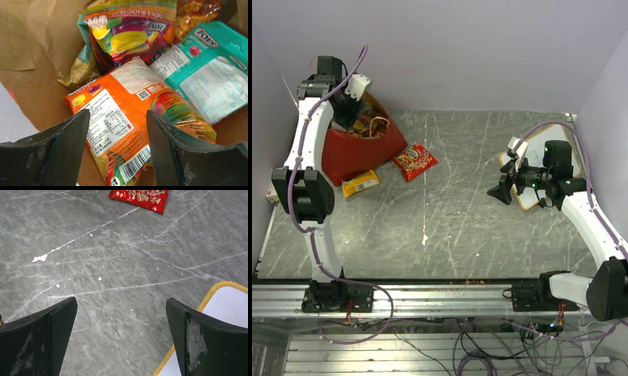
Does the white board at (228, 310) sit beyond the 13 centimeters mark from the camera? yep
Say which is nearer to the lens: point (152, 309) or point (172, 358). point (172, 358)
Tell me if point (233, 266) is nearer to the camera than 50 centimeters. yep
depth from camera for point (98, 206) 38.7 centimeters
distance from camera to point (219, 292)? 19.2 centimeters
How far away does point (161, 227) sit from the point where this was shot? 36.8 centimeters
